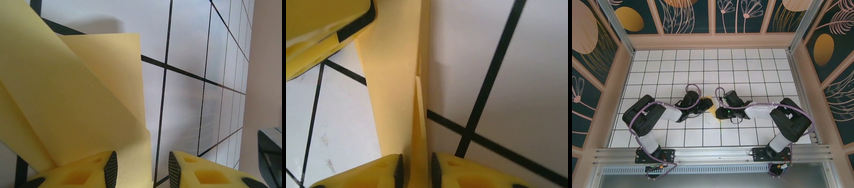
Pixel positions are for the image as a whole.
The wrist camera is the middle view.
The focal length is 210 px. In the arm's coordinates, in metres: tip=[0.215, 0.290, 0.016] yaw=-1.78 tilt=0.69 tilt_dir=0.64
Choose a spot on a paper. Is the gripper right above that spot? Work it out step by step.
Paper: pixel (392, 64)
Spot straight below the gripper: (420, 162)
Offset right in the image: about -0.014 m
Offset up in the image: about 0.045 m
Image right, in the arm's axes = (cos(yaw), sin(yaw)) = (cos(-1.78), sin(-1.78)) = (-0.208, -0.978)
Image up, in the arm's axes = (-sin(yaw), cos(yaw)) = (0.978, -0.208)
Move = offset right * image right + offset up * image up = -0.014 * (-0.208, -0.978) + 0.045 * (0.978, -0.208) = (0.047, 0.004) m
Target = tip + move = (0.215, 0.290) + (0.047, 0.004) = (0.262, 0.294) m
Distance to move = sqrt(0.047^2 + 0.004^2) = 0.047 m
Lined up (within 0.02 m)? 0.047 >= 0.02, so no
